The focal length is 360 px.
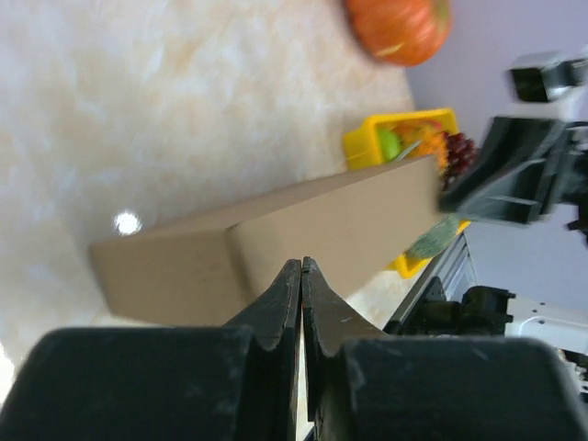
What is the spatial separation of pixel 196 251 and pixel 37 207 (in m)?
0.156

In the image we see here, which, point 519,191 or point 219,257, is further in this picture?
point 519,191

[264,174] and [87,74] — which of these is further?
[264,174]

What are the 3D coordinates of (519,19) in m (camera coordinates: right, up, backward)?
(0.413, 0.376, -0.663)

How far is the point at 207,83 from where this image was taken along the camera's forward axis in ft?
1.247

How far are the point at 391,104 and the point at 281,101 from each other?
0.314 metres

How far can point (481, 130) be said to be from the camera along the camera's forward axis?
0.773 meters

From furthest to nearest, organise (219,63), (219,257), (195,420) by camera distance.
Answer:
(219,63) > (219,257) > (195,420)

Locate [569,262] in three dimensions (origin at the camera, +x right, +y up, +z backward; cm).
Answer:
(59.4, -9.0, -77.9)

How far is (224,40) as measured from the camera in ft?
1.324

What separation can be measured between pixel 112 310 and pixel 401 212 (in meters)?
0.242

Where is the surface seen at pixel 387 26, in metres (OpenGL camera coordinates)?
(0.138, 0.304, -0.555)

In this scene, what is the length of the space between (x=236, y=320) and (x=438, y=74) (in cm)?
83.7

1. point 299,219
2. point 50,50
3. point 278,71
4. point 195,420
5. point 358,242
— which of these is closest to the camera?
point 195,420

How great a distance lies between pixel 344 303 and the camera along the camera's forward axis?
9.6cm

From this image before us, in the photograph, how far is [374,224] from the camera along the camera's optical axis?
0.248 meters

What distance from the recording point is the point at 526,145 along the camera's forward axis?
0.322 m

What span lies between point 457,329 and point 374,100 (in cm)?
42.4

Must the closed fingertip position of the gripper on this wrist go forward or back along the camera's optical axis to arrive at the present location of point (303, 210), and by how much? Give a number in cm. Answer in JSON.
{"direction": "forward", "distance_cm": 4.9}

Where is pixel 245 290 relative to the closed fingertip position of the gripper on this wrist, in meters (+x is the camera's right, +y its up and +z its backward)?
(-0.026, -0.013, -0.019)

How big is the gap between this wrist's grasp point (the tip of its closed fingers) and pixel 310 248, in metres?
0.049

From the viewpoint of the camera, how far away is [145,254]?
224 millimetres

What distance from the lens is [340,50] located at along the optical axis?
0.579 metres

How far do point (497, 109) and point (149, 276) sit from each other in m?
0.770

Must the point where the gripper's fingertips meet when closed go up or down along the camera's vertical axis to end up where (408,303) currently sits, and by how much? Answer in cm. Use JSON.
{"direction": "down", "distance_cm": 13.0}

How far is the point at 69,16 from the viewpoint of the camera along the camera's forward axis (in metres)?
0.287

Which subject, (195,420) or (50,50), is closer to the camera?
(195,420)
